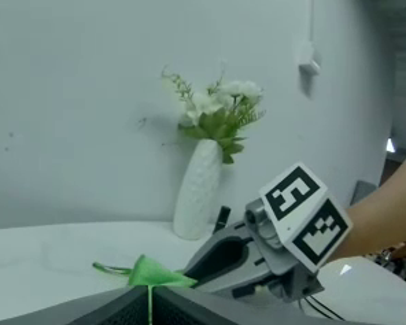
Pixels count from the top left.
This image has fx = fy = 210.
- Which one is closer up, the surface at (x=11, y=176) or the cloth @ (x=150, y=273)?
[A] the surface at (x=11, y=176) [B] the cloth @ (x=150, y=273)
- [B]
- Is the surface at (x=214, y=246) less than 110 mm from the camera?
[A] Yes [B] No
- [B]
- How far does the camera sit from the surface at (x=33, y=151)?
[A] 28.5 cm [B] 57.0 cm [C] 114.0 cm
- [A]
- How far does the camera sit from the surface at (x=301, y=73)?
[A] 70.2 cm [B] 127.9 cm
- [A]
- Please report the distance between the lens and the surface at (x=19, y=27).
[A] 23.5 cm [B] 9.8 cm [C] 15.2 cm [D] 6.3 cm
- [A]
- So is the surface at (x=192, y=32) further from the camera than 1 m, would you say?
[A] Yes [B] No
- [B]
